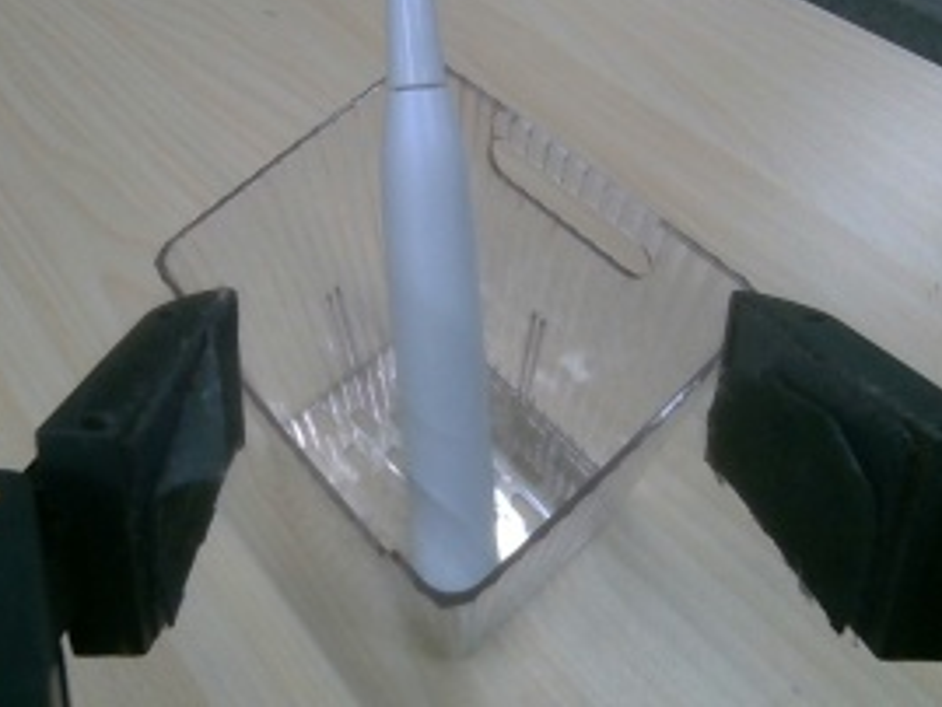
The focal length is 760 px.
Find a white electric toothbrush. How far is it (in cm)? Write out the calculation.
Location: (432, 288)
Edges: (381, 233), (472, 225)
Size in the image = sqrt((472 - 381)^2 + (233 - 225)^2) = 91 px
True size: about 2.4 cm
Distance = focal length * true size / size in the image = 760 * 2.4 / 91 = 20.0 cm
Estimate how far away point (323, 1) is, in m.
0.409
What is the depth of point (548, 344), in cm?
23.6
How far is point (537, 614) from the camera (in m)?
0.232
